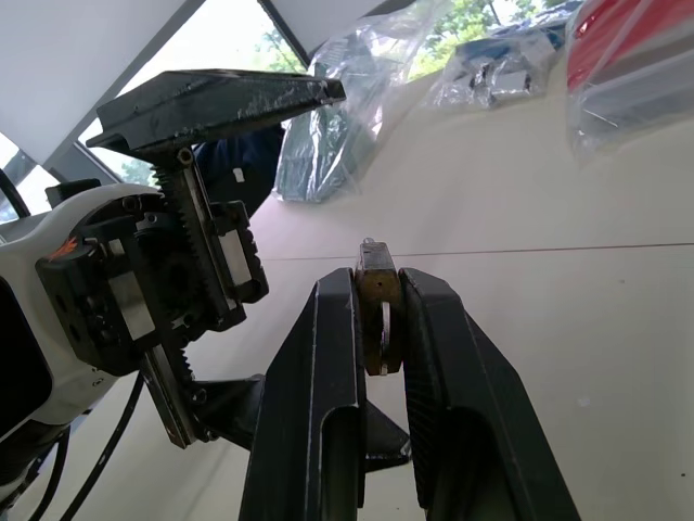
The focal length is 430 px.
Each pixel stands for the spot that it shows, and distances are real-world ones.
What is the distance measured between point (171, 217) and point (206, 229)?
0.037 feet

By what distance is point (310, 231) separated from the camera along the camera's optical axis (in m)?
0.500

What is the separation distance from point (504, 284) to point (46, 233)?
0.766ft

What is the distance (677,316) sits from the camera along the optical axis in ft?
0.616

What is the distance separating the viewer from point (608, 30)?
0.350 meters

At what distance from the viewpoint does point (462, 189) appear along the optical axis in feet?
1.190

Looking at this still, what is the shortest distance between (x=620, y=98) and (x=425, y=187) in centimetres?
16.5

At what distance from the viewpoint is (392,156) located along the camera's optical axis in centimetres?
49.3

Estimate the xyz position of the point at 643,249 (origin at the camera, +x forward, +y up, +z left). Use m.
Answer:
(0.220, 0.006, -0.157)

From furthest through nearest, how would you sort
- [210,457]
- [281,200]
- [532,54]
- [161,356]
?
[281,200], [532,54], [210,457], [161,356]

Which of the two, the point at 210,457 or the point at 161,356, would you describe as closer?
the point at 161,356

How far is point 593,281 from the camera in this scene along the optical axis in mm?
226

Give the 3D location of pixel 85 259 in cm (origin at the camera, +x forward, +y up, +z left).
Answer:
(11.0, 0.0, 6.6)

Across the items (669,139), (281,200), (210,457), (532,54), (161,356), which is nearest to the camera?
(161,356)

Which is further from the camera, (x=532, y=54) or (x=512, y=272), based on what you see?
(x=532, y=54)

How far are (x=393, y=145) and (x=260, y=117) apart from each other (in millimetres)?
436

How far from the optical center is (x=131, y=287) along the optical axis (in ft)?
0.386

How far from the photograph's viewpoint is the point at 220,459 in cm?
31.8

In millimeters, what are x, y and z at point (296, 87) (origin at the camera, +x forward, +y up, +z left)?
(87, 35, 9)

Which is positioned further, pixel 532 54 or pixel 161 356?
pixel 532 54

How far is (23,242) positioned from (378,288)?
111 millimetres

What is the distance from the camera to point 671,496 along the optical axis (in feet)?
0.485

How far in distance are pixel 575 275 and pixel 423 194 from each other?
0.599 feet
